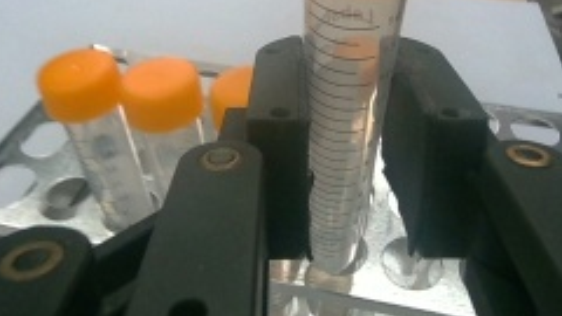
Q1. The cap at (80, 76) — how wide is it in reality? Round it. Spell it out.
A1. Two centimetres

Q2. Could you estimate how far the cap at (80, 76) is from the camera? Round it. Spell it out.
A2. Thirteen centimetres

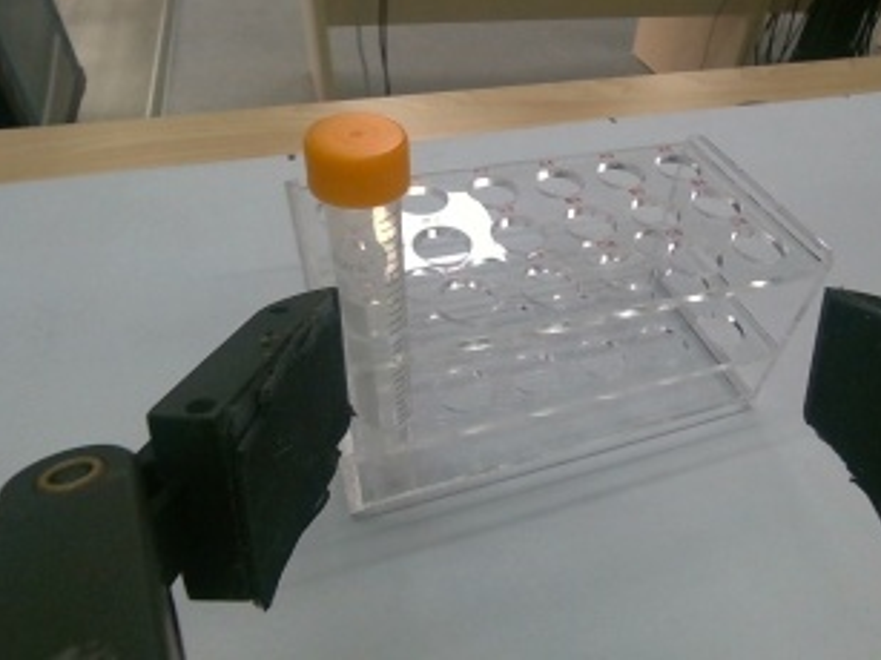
Q3. The orange cap — how wide is it in reality? Round it. Spell it out.
A3. Two centimetres

Q4. Could you estimate how far the orange cap is from the camera? Round it. Spell it out.
A4. Twelve centimetres

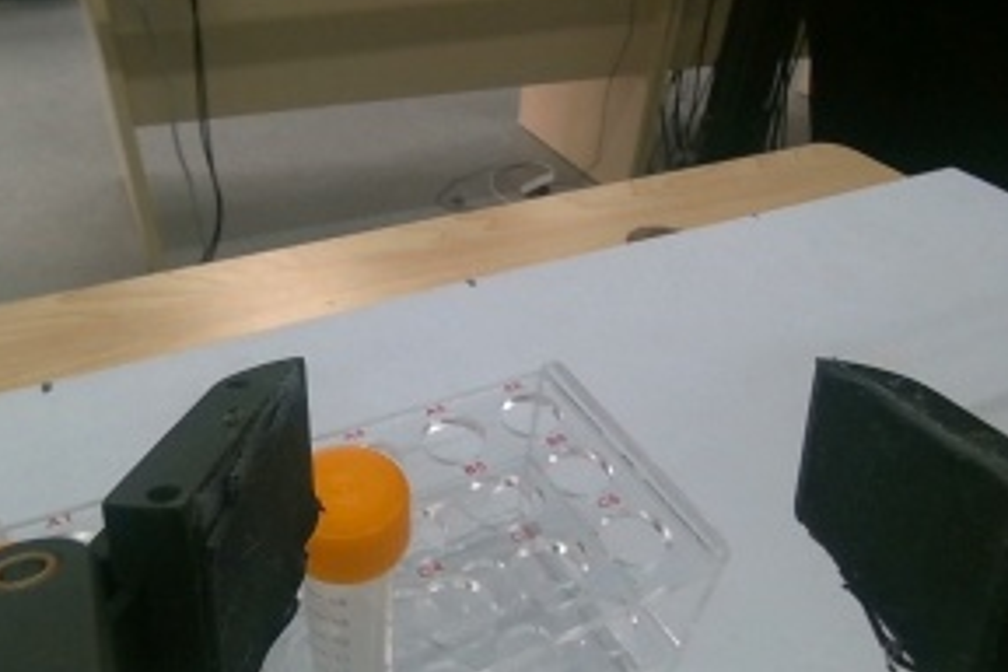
Q5. Could you estimate how far the orange cap at (358, 544) is from the camera? Round it. Spell it out.
A5. Twelve centimetres

